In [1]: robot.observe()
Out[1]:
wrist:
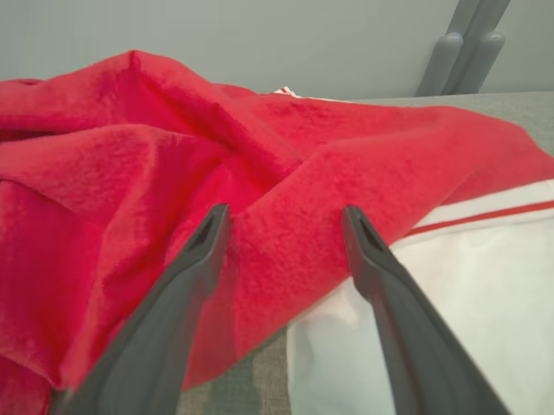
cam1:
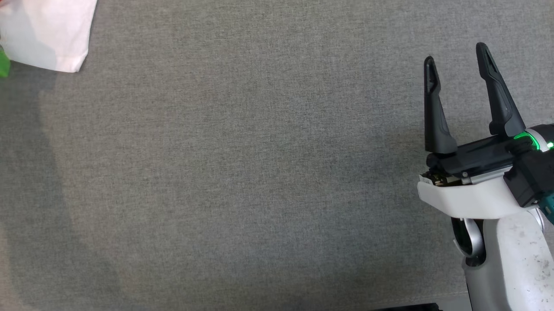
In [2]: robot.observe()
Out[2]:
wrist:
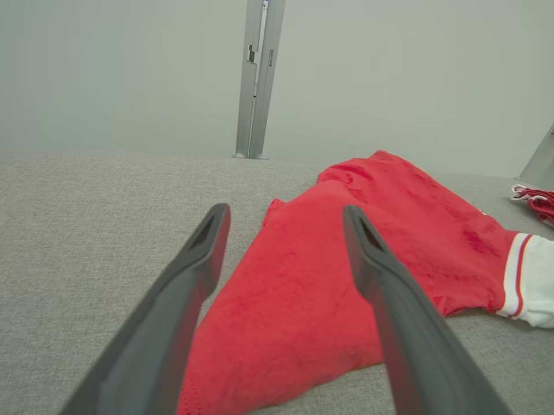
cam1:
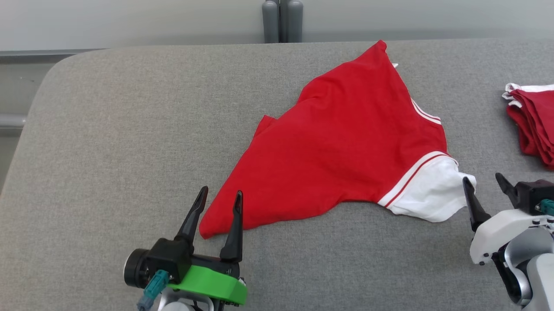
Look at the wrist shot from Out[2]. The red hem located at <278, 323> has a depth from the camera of 17.7 centimetres.
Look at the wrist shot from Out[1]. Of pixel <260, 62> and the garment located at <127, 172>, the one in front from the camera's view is the garment located at <127, 172>.
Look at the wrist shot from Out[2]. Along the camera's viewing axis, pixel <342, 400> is 17.5 centimetres out.
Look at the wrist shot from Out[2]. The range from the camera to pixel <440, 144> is 84.4 centimetres.
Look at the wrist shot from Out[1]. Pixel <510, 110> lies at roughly 17.2 centimetres from the camera.
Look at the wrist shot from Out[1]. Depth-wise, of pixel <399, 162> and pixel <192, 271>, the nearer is pixel <192, 271>.
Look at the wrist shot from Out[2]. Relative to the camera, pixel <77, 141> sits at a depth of 65.9 centimetres.
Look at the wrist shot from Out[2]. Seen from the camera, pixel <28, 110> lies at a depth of 60.1 centimetres.
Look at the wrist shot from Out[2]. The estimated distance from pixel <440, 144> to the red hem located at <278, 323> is 87.2 centimetres.
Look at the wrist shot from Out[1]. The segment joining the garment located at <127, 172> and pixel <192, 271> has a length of 6.6 centimetres.
